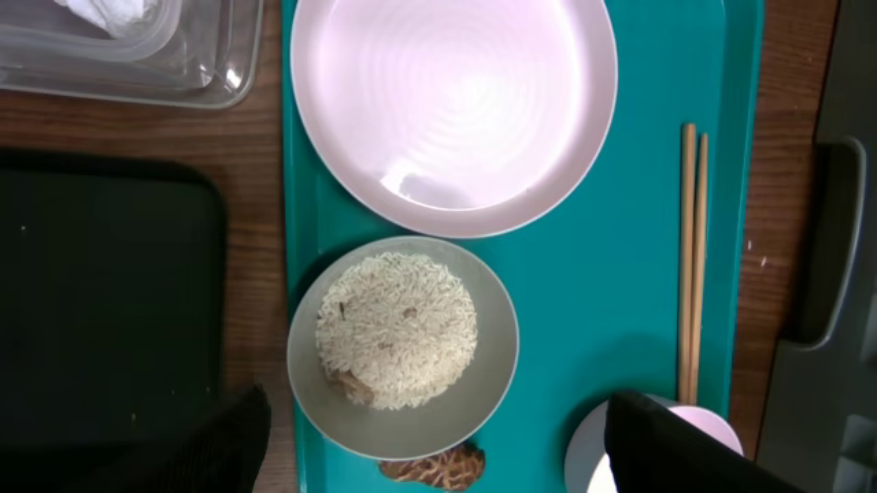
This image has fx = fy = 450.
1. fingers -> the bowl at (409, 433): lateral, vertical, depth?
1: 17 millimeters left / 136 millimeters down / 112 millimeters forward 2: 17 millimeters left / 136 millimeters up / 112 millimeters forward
1: 17 millimeters left / 136 millimeters down / 112 millimeters forward
